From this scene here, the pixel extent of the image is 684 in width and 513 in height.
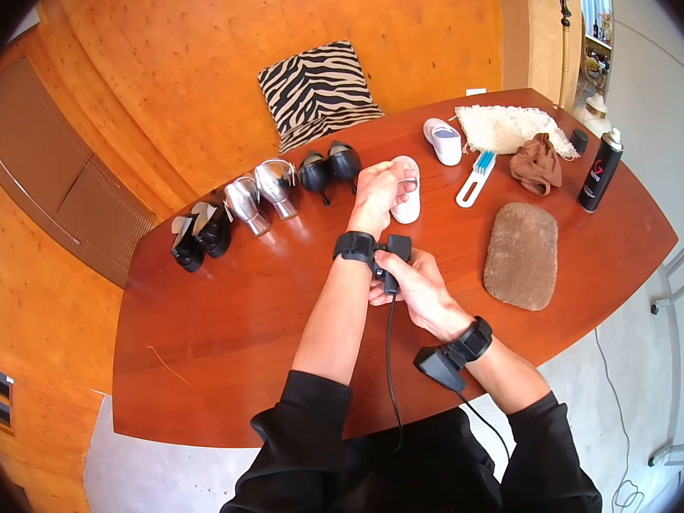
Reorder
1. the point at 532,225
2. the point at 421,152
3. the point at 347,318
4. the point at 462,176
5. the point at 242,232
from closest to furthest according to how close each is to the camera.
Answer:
the point at 347,318 → the point at 532,225 → the point at 462,176 → the point at 421,152 → the point at 242,232

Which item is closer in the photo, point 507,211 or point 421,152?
point 507,211

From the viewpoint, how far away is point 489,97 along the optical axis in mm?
598

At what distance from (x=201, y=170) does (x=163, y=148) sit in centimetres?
37.7

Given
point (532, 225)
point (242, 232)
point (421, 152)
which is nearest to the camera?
point (532, 225)

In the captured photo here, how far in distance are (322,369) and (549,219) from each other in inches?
17.47

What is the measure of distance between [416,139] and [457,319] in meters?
0.49

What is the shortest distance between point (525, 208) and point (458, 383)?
1.075ft

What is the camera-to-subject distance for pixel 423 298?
26.7 cm

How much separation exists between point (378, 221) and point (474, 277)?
0.20 meters

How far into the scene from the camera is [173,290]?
58.7 centimetres

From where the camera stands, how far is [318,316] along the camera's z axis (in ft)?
0.89

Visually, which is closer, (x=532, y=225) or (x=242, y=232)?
(x=532, y=225)

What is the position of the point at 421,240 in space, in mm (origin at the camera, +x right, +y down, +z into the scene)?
(142, -29, 456)

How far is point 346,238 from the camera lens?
11.29 inches

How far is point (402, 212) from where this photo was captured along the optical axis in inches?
18.52

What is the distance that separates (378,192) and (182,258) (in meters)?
0.51

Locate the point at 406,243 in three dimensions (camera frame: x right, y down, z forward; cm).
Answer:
(7.7, -1.5, 31.0)

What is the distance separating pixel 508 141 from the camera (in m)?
0.50

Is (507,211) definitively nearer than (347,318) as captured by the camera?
No

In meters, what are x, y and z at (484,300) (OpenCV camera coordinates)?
(0.221, 0.068, 0.361)

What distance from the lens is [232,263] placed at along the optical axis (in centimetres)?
62.7

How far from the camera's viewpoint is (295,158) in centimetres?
66.9
